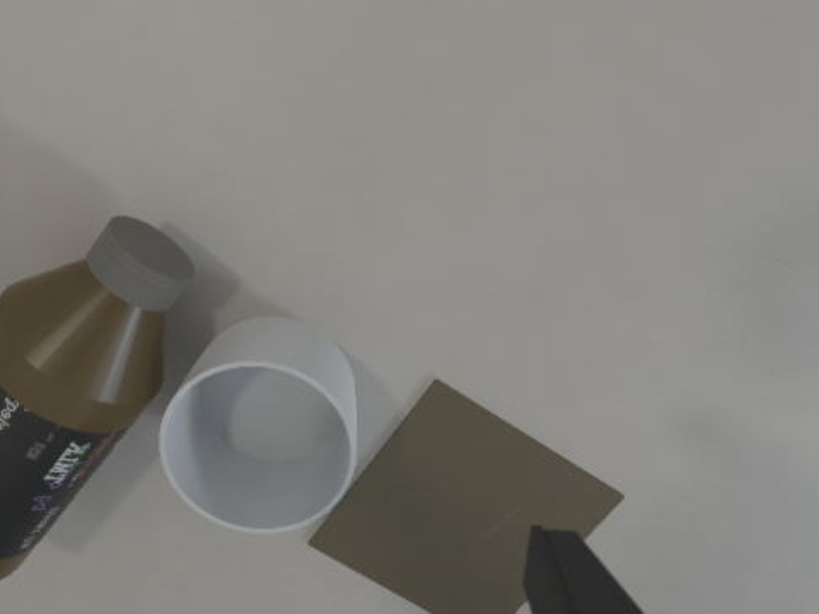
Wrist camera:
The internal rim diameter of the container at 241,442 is 6.0cm.
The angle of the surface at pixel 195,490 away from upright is 2°.
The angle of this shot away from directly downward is 21°.
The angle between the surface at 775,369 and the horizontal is 0°.
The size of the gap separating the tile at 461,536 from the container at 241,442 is 1.6cm.
